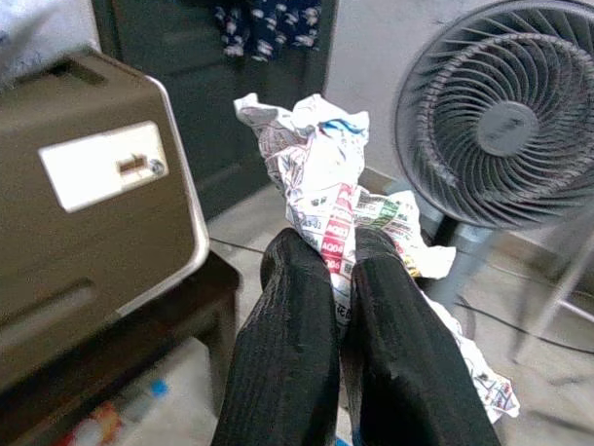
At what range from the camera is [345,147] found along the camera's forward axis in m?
0.092

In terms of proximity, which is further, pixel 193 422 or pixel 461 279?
pixel 461 279

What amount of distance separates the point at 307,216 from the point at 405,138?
46.7cm

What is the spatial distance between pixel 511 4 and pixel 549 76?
88 mm

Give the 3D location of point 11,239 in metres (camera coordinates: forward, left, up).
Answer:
(0.297, 0.217, -0.012)

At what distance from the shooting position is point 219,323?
0.600 m

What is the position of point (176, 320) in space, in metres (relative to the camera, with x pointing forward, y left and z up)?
(0.495, 0.151, -0.123)

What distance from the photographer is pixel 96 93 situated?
334 millimetres

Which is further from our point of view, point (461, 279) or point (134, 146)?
point (461, 279)

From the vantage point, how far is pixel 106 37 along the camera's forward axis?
764 millimetres

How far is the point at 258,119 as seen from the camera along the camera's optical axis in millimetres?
105

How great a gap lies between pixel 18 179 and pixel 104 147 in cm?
6.8

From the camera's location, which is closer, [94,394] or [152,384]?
[94,394]

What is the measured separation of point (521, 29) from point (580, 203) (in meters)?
0.205

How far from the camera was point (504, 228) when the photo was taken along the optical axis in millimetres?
490

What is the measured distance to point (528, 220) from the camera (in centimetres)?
47.6

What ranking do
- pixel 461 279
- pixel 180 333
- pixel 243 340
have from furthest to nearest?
pixel 461 279
pixel 180 333
pixel 243 340

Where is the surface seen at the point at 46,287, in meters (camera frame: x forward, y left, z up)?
(0.327, 0.209, -0.054)

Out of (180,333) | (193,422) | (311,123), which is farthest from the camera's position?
(193,422)

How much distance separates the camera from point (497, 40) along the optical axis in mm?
429

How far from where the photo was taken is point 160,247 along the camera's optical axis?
1.317 ft

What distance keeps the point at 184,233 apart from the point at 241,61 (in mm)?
794

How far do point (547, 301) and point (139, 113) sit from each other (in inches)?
49.09
